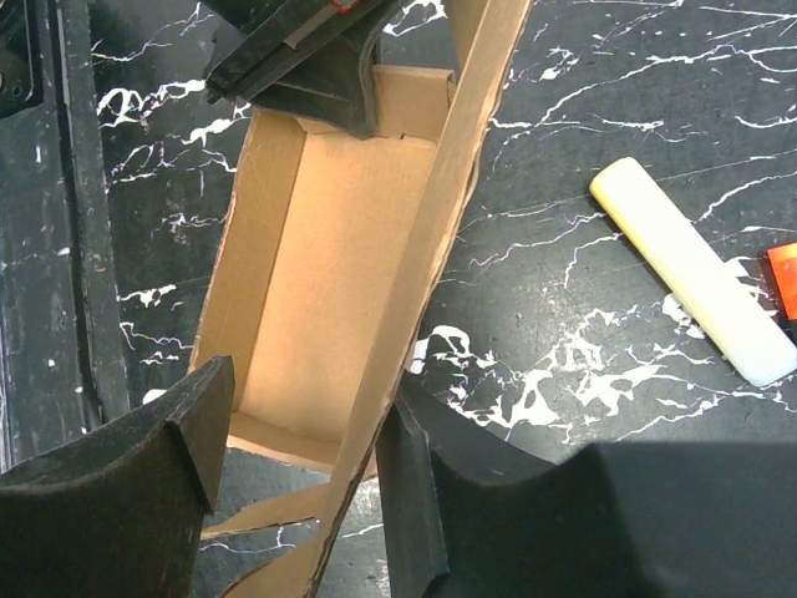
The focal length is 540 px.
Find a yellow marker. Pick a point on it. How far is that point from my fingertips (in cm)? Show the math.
Where the fingertips would meet: at (298, 368), depth ~ 14.9 cm
Yellow marker: at (739, 324), depth ~ 23.6 cm
Forward = object depth - fingertip depth = 23.6 - 14.9 = 8.7 cm
Right of the fingertips ~ 19.0 cm
Down from the fingertips ~ -0.9 cm
Distance = sqrt(forward**2 + right**2 + down**2) = sqrt(8.7**2 + 19.0**2 + (-0.9)**2) = 20.9 cm
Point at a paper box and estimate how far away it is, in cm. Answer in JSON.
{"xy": [346, 206], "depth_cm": 29.5}
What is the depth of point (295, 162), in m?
0.301
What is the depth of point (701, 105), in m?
0.259
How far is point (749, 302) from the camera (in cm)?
23.6
